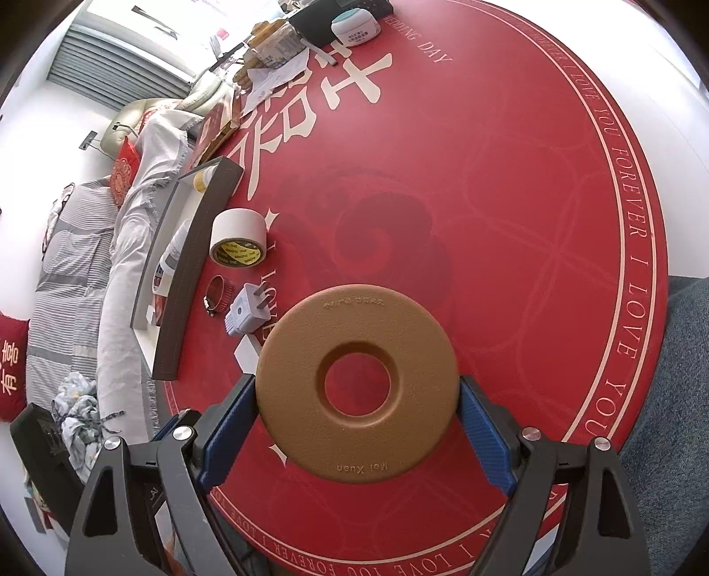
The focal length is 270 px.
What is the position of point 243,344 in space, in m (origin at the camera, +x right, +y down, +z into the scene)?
(-0.090, 0.033, 0.201)

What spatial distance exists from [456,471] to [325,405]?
78 mm

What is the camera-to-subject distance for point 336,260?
181 mm

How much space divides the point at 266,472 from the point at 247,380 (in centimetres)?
13.0

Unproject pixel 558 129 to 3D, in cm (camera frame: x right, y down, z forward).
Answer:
(12.9, -11.2, 11.3)

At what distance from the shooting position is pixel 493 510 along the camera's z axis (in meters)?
0.096

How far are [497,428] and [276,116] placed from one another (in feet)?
1.319

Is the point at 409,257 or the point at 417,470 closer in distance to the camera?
the point at 417,470

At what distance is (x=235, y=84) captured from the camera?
0.449 meters

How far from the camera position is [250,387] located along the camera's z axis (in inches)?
3.91

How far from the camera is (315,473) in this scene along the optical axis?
90mm

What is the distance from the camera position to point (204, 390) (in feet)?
0.794

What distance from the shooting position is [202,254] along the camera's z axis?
0.931ft

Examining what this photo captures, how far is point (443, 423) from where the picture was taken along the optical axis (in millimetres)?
96

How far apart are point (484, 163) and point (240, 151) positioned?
0.338 metres

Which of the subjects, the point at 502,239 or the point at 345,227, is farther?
the point at 345,227

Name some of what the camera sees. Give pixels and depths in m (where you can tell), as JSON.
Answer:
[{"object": "brown ring-shaped disc", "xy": [357, 383]}, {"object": "red round mat", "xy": [510, 186], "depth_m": 0.128}]

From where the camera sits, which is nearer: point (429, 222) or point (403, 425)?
point (403, 425)
